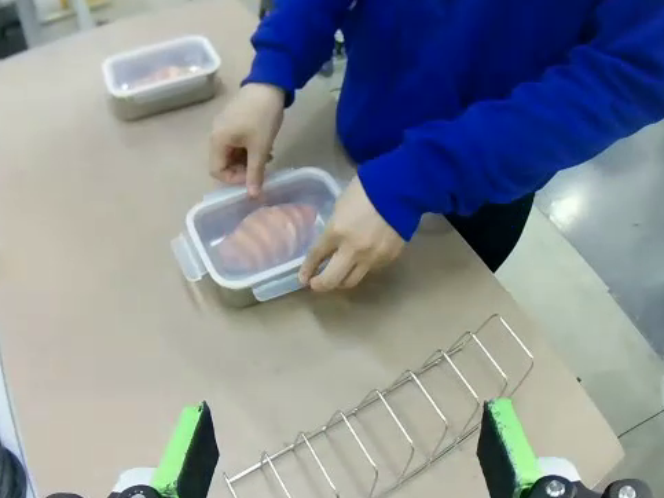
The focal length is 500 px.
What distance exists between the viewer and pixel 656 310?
5.499ft

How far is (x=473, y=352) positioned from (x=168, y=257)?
15.24 inches

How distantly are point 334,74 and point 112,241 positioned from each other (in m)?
2.05

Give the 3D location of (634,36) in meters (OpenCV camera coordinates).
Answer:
(0.291, -0.204, 0.386)

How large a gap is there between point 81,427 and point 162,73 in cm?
57.8

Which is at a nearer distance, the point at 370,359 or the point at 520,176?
the point at 520,176

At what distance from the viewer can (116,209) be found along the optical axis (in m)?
0.64

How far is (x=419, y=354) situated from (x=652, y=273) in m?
1.77

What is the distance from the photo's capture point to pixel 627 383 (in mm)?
1469

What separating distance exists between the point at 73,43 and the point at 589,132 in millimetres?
992

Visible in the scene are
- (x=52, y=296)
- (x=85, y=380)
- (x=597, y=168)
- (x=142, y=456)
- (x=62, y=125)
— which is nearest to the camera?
(x=142, y=456)

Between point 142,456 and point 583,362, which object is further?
point 583,362

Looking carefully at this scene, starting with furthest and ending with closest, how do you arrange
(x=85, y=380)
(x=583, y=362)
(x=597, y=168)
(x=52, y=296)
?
(x=597, y=168), (x=583, y=362), (x=52, y=296), (x=85, y=380)

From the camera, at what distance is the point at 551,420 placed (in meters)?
0.50

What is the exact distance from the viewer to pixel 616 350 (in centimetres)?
154.8

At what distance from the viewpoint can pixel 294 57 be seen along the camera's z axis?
22.17 inches

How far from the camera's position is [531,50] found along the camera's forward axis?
0.49m

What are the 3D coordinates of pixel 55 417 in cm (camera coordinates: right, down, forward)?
(-29.9, 18.2, 46.0)

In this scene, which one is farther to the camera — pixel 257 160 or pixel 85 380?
pixel 257 160

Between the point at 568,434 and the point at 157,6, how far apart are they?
3209 mm

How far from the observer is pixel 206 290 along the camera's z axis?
57.5cm

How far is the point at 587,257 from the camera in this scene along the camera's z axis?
1810mm

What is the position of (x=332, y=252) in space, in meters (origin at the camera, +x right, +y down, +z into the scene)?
(0.000, 0.004, 0.516)
